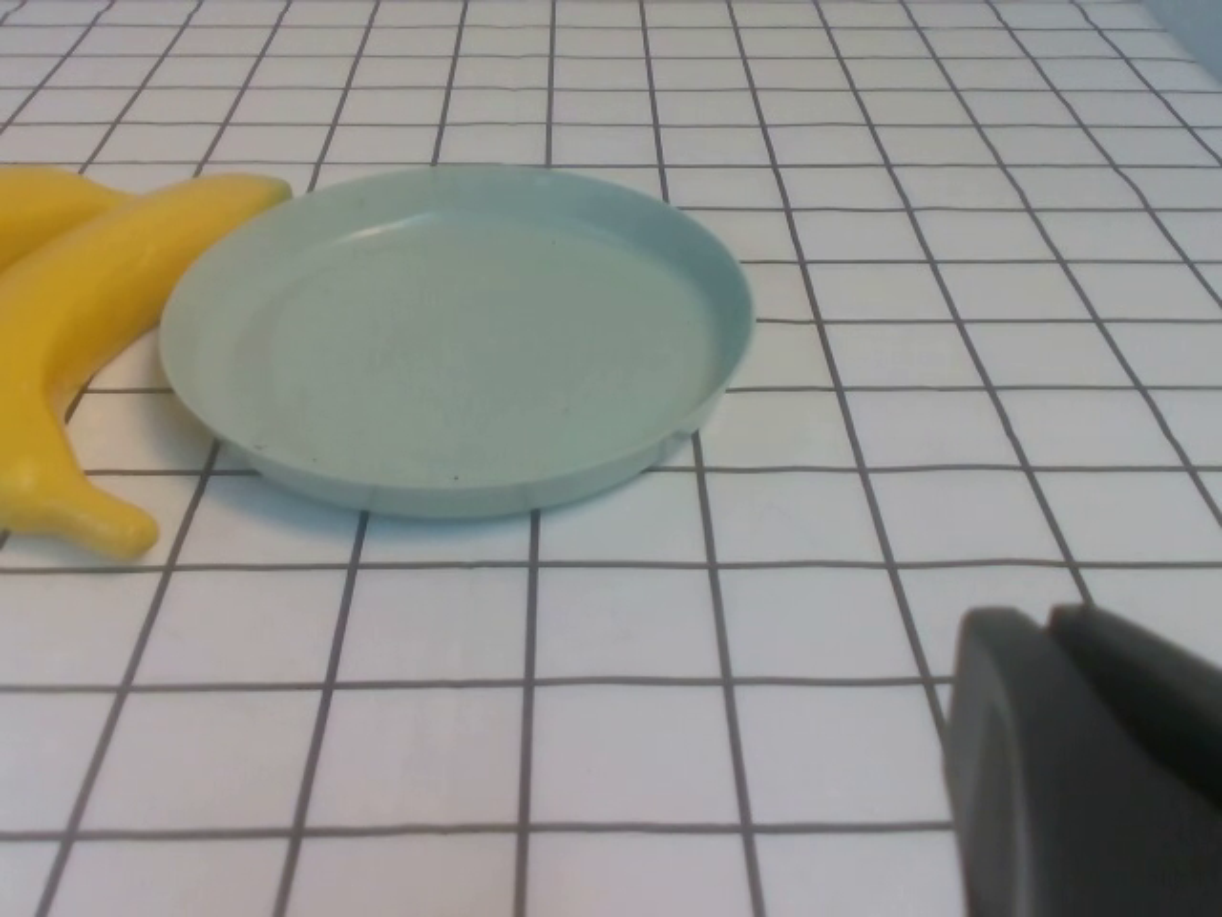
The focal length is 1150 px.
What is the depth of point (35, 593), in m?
0.30
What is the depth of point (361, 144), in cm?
51.9
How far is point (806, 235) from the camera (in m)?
0.46
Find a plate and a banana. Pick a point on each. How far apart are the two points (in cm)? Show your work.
Plate: at (440, 342), depth ≈ 39.0 cm
Banana: at (90, 291), depth ≈ 36.5 cm
Offset across the image ≈ 10.6 cm
Depth offset = 39.0 - 36.5 = 2.5 cm
Straight-line distance = sqrt(offset across the image^2 + depth offset^2) = sqrt(10.6^2 + 2.5^2) = 10.9 cm
